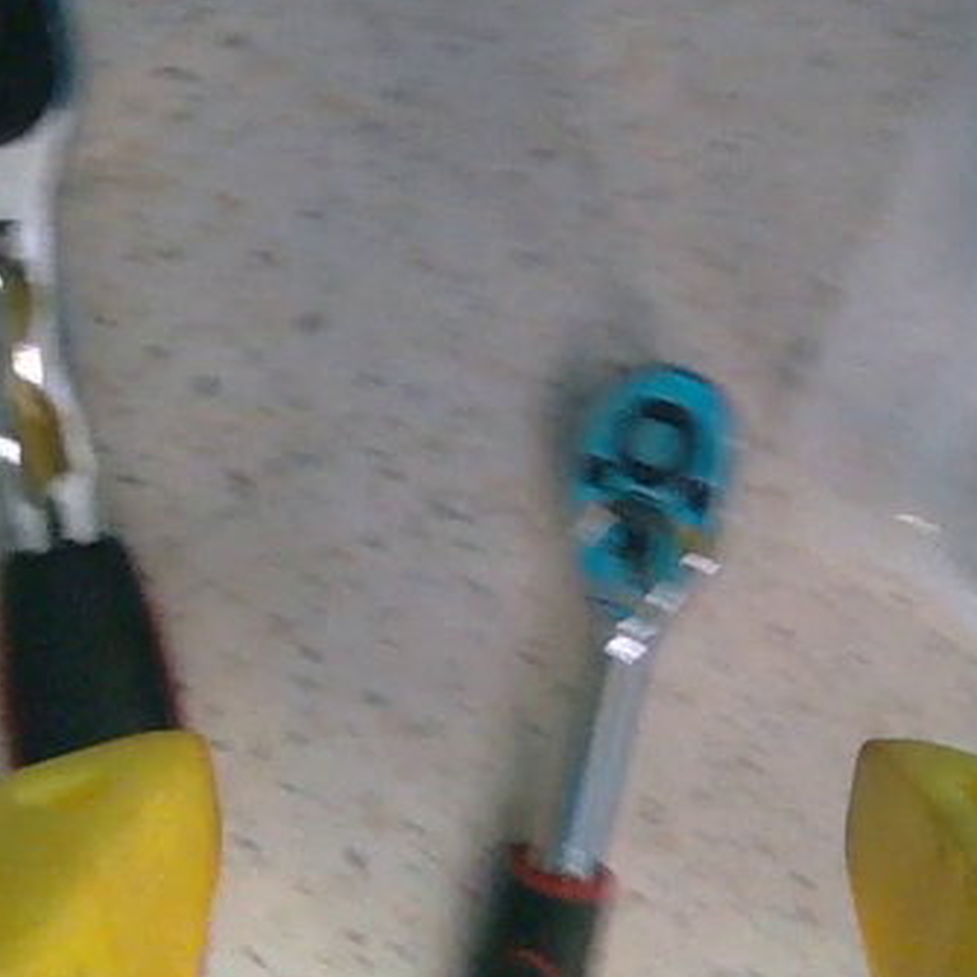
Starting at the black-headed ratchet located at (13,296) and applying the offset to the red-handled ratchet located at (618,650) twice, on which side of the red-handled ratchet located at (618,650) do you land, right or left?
right
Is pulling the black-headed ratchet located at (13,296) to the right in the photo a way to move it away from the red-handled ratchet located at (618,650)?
no
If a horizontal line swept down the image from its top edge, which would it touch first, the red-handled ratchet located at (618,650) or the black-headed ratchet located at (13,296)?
the black-headed ratchet
